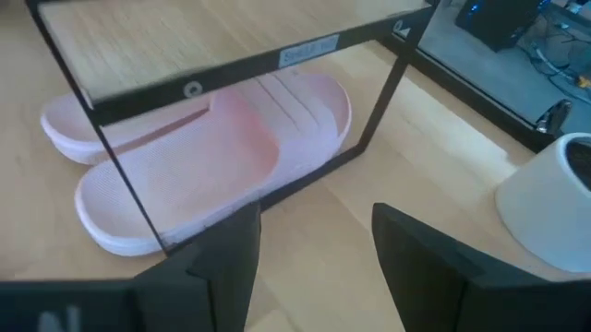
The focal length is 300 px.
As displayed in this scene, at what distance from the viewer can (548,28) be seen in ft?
7.141

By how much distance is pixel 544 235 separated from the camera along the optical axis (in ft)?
0.813

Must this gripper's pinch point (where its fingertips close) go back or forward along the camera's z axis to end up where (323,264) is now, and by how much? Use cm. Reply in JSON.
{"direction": "forward", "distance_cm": 11.8}

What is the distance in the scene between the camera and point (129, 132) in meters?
0.250

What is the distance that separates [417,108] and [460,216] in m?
0.145

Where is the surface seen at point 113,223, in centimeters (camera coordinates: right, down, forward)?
(-12.1, 3.8, 19.9)

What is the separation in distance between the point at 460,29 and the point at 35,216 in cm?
283.1

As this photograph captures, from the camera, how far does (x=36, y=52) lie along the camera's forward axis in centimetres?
32.0

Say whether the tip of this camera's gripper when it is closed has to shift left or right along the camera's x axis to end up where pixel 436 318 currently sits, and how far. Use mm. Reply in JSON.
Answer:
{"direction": "right", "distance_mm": 22}

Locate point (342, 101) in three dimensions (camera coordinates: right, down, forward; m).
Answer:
(0.043, -0.058, 0.273)

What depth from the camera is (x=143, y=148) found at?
0.242m

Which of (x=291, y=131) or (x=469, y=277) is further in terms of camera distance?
(x=291, y=131)

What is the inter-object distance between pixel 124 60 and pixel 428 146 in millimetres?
303

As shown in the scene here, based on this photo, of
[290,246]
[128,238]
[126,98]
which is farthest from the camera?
[290,246]

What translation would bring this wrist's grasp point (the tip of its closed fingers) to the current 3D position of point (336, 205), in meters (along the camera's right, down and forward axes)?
(0.026, 0.015, 0.151)

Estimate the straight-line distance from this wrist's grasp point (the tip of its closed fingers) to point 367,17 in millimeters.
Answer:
91

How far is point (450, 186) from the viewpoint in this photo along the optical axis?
0.293m

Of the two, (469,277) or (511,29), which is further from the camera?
(511,29)

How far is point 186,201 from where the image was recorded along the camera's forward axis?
0.727 ft

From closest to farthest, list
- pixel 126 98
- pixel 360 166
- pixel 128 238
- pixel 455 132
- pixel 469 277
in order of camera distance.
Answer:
pixel 469 277
pixel 126 98
pixel 128 238
pixel 360 166
pixel 455 132

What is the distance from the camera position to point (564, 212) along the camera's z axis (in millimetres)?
228

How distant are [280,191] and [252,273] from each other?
160 millimetres

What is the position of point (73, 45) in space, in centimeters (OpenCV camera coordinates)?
(-6.9, -3.8, 9.3)

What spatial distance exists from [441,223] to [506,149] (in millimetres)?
150

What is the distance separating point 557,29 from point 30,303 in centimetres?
303.4

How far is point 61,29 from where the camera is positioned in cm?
9.8

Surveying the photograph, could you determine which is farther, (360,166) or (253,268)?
(360,166)
